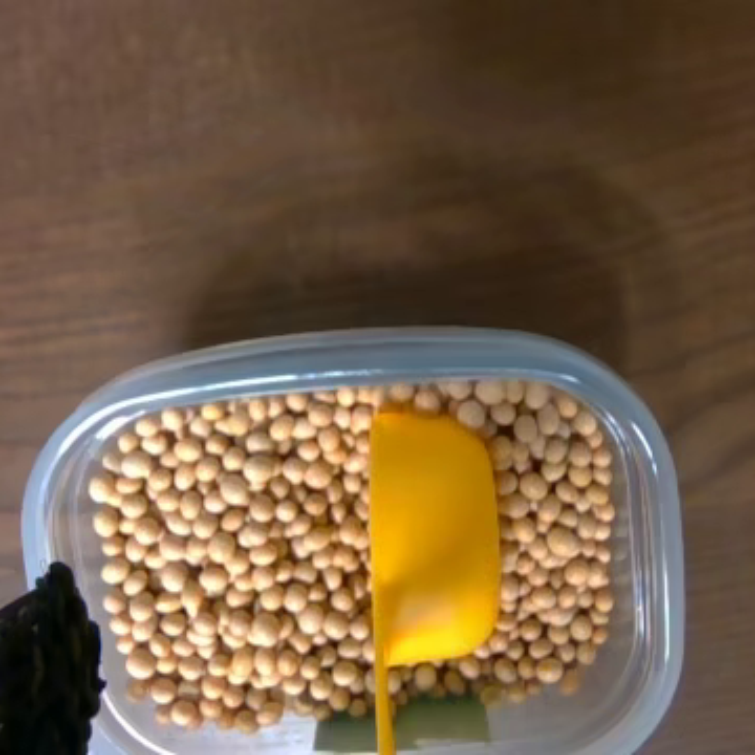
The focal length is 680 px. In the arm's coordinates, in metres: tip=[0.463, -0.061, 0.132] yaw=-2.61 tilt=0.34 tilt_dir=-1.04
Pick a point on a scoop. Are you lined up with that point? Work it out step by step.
Scoop: pixel (433, 491)
Where the gripper would land: (411, 492)
Offset right in the picture: about 0.005 m
Offset up in the picture: about 0.001 m
Picture right, in the arm's axes = (cos(yaw), sin(yaw)) = (cos(-2.61), sin(-2.61)) = (-0.862, -0.507)
Picture up, in the arm's axes = (-sin(yaw), cos(yaw)) = (0.507, -0.862)
Move = offset right * picture right + offset up * picture up = 0.005 * (-0.862, -0.507) + 0.001 * (0.507, -0.862) = (-0.004, -0.003) m
Target = tip + move = (0.463, -0.061) + (-0.004, -0.003) = (0.459, -0.064) m
Distance to move = sqrt((-0.004)^2 + (-0.003)^2) = 0.005 m
Lined up (within 0.02 m)? 0.005 < 0.02, so yes
